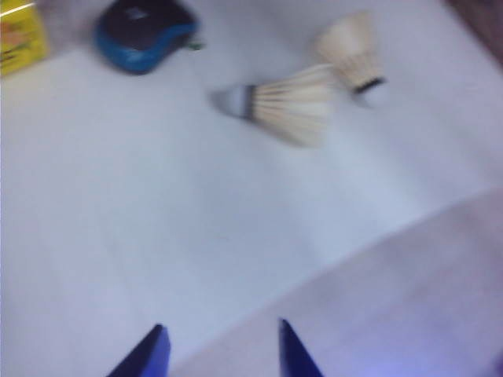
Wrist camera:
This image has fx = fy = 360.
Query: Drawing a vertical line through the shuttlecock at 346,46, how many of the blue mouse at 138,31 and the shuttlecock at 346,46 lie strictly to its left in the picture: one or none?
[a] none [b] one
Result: b
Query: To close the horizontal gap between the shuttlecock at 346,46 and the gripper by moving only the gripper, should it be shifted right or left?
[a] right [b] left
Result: a
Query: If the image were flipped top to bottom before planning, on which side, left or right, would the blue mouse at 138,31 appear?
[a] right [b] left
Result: b
